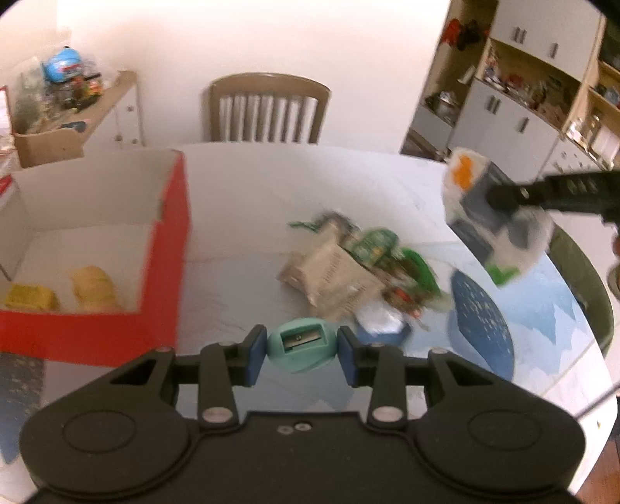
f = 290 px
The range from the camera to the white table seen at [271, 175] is 45.0 cm.
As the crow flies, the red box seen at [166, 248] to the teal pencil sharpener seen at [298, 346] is 15.9 cm.
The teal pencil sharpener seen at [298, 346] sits 12.6 cm from the camera.
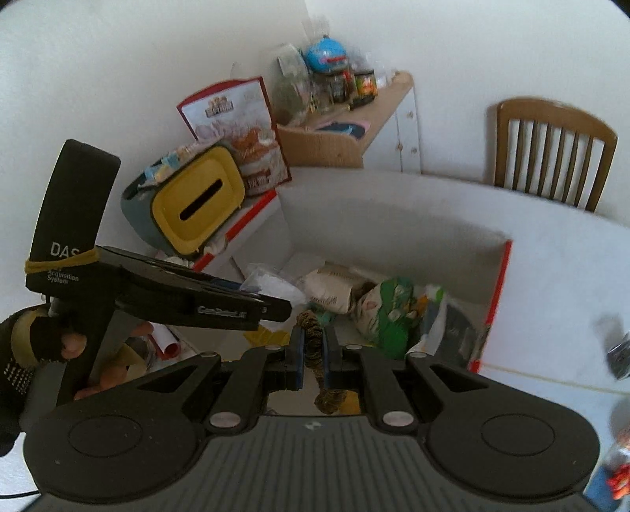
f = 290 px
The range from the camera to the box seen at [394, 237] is 30.3 cm.
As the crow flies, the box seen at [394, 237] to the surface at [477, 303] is 12.1 cm.
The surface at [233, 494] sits 3.6 cm from the camera.
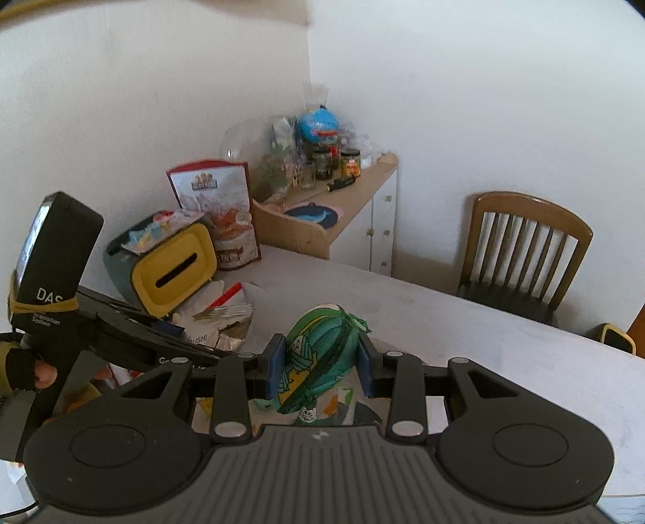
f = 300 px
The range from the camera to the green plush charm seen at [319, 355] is 11.6 cm.
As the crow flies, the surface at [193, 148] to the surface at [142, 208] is 19.6 cm.
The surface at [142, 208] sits 56.6 cm from the camera.
